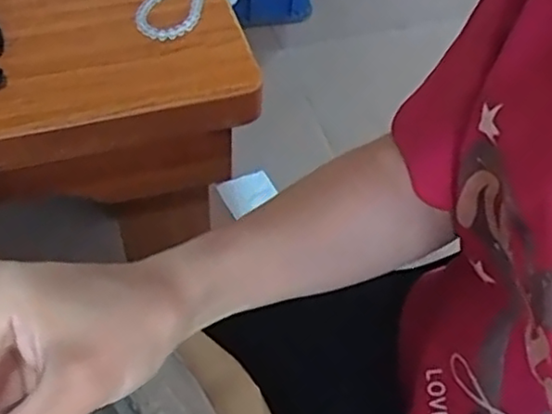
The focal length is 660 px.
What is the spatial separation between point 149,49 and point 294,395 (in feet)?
0.845

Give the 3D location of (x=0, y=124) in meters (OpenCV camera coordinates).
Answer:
(-0.181, -0.054, 0.416)

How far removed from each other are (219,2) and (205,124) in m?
0.113

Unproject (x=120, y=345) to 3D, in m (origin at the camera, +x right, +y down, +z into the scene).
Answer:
(-0.057, 0.050, 0.240)

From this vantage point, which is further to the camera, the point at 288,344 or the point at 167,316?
the point at 288,344

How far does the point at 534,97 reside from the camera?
247 mm

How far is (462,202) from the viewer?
0.336 metres

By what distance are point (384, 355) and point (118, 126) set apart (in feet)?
0.743

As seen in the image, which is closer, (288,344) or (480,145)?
(480,145)

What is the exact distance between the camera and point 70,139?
42.8cm

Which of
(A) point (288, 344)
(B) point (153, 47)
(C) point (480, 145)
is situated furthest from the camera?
(B) point (153, 47)

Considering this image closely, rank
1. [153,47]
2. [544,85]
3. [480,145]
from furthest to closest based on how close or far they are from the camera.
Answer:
1. [153,47]
2. [480,145]
3. [544,85]

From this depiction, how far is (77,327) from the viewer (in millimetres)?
232

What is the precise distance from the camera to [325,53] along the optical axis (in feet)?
4.971

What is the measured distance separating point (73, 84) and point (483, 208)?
0.281 metres

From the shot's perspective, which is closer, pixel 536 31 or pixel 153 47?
pixel 536 31

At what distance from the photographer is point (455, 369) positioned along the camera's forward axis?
37.1cm

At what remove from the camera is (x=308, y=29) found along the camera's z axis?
1.491 metres

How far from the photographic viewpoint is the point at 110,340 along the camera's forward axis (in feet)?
0.777

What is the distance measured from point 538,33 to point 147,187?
338mm

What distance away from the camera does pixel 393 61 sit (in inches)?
63.28

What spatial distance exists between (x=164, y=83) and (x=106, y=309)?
0.788ft

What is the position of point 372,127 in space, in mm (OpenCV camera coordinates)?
(227, -191, 1574)
